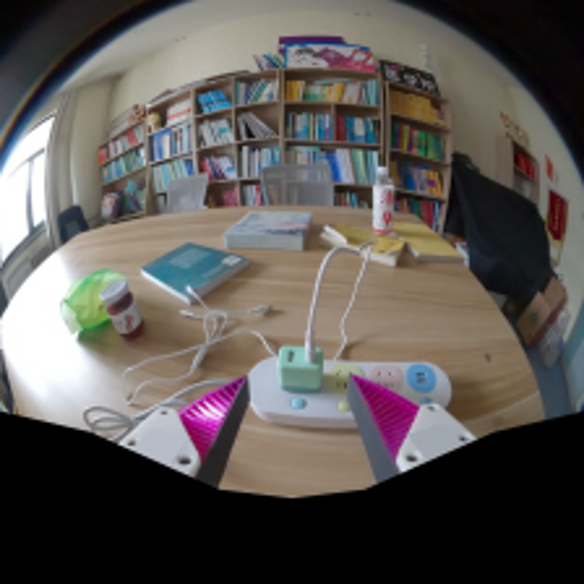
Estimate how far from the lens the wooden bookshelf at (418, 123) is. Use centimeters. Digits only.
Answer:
131.1
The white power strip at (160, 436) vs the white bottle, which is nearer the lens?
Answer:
white power strip
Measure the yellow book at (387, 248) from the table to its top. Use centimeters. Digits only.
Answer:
4.4
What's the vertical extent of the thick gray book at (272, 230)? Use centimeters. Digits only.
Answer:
4.7
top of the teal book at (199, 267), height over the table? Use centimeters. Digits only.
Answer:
2.1
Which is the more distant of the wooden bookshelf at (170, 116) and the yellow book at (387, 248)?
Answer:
wooden bookshelf
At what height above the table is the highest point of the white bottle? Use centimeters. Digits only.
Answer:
20.1
